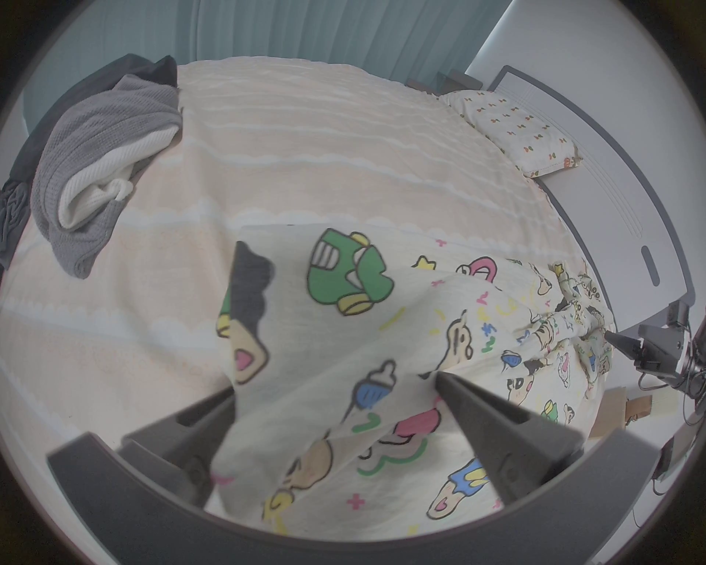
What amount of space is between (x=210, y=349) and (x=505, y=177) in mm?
606

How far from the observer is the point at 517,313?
0.146 meters

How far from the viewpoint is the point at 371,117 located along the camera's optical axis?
0.247 m

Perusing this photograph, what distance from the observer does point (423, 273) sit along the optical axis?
0.132m

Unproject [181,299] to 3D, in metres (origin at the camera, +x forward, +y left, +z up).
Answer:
(0.079, 0.088, -0.009)

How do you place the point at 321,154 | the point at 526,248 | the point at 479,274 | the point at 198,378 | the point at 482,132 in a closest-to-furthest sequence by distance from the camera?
the point at 198,378 → the point at 479,274 → the point at 321,154 → the point at 526,248 → the point at 482,132

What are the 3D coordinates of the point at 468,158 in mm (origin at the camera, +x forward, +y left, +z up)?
(306, -236, 251)

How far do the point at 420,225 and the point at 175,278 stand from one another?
17.4 cm

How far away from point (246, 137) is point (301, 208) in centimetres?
12.5

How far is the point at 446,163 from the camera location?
0.787 ft

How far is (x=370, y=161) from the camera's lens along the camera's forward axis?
171 millimetres

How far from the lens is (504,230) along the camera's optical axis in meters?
0.208

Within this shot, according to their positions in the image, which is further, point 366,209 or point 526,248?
point 526,248

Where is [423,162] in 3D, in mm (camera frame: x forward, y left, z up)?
(210, -91, 154)

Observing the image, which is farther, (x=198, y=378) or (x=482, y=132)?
(x=482, y=132)

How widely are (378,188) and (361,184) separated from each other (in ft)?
0.052

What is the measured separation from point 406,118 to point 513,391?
1.495ft

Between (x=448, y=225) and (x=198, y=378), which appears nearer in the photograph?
(x=198, y=378)

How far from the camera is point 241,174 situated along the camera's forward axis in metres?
0.121

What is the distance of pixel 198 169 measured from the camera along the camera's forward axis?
0.106 metres

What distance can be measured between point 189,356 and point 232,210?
8.6 centimetres

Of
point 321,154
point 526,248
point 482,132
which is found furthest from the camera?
point 482,132

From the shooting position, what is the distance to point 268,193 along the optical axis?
0.386ft
